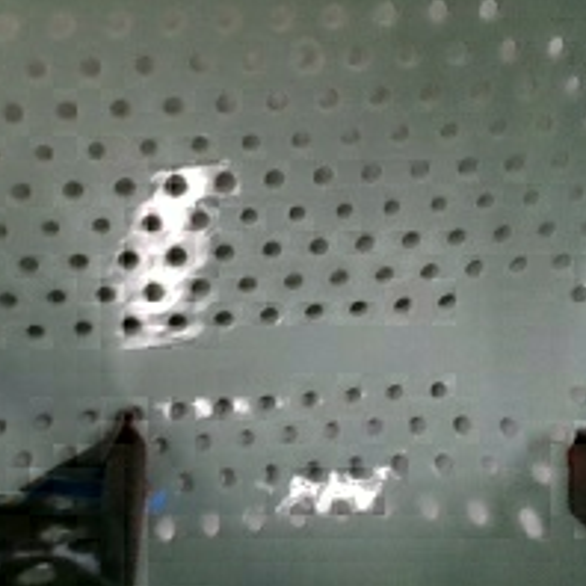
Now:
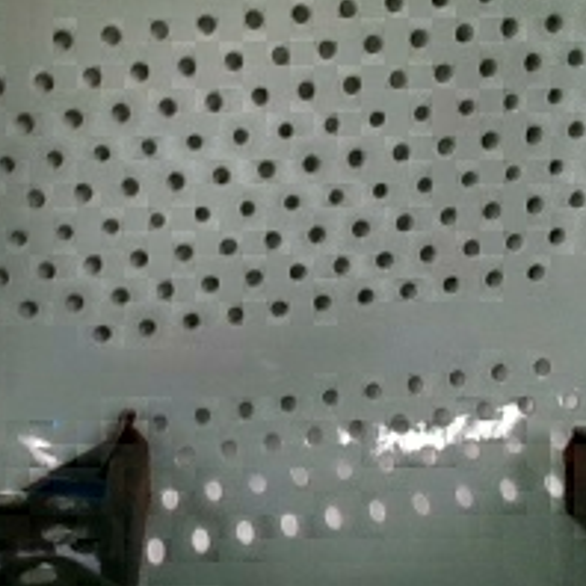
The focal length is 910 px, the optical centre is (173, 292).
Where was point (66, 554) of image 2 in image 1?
on the gripper
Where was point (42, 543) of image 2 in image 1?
on the gripper
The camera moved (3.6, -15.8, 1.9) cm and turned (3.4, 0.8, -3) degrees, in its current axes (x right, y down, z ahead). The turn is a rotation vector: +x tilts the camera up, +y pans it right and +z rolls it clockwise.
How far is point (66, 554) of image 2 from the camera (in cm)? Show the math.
Match in image 1: it moves with the camera, so can't triangulate
Depth by eye ≈ 10.8 cm
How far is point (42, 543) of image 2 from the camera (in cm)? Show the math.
Match in image 1: it moves with the camera, so can't triangulate
Depth by eye ≈ 11.3 cm
